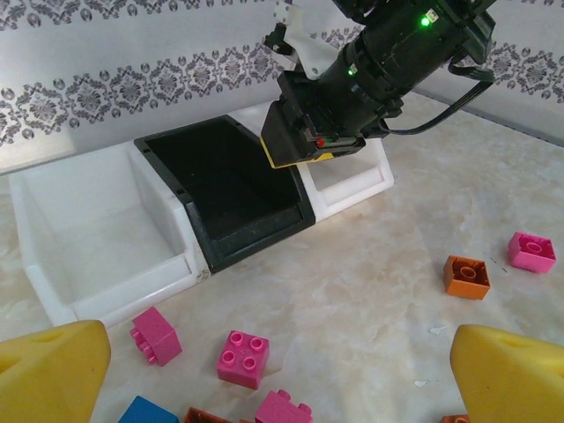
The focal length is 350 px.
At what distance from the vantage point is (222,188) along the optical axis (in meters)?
0.444

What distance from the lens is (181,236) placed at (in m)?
0.296

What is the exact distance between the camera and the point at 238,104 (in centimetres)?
64.6

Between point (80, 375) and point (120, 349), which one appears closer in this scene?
point (80, 375)

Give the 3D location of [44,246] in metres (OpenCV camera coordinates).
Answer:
(-0.208, 0.029, 0.308)

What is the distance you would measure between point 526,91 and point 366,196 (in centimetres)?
45.0

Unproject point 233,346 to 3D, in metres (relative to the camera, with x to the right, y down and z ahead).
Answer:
(-0.032, 0.100, 0.261)

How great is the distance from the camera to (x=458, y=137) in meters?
0.560

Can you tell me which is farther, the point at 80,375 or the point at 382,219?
the point at 382,219

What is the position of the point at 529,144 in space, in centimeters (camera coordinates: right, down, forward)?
(40.2, -11.2, 54.4)

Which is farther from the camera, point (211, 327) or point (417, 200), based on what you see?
point (417, 200)

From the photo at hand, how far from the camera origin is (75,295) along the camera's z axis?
314 millimetres

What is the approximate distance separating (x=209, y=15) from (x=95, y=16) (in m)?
0.164

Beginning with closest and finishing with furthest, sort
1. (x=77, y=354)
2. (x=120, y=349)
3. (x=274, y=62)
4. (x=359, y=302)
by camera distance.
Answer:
1. (x=77, y=354)
2. (x=120, y=349)
3. (x=359, y=302)
4. (x=274, y=62)

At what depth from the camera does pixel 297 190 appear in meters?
0.340

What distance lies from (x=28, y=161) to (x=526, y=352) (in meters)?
0.592

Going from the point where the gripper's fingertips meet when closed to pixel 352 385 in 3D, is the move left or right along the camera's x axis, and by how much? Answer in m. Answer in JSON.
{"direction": "right", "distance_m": 0.056}

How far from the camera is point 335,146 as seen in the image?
291 millimetres

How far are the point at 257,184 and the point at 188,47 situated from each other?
28.7 cm

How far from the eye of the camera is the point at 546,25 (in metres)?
0.552

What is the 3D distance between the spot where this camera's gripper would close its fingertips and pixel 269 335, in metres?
0.207

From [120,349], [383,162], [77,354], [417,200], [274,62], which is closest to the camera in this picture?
[77,354]

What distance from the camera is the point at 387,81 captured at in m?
0.238

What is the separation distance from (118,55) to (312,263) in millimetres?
403

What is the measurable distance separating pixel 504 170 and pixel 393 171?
0.159m

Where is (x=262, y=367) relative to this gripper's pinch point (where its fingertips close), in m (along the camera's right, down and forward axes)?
(-0.011, 0.079, 0.162)

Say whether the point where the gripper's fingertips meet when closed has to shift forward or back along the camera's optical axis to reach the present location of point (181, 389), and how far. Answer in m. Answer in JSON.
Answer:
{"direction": "forward", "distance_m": 0.162}
